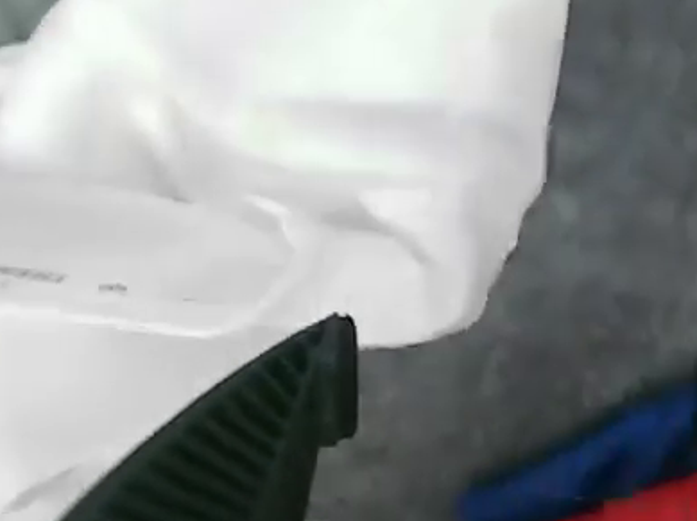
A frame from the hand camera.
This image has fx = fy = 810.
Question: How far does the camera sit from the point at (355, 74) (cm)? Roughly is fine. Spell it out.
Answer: twenty centimetres

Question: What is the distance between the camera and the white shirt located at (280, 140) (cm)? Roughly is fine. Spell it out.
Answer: twenty centimetres

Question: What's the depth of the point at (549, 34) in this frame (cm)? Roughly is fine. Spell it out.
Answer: twenty centimetres

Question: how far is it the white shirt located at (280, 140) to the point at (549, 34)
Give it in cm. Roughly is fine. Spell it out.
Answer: seven centimetres

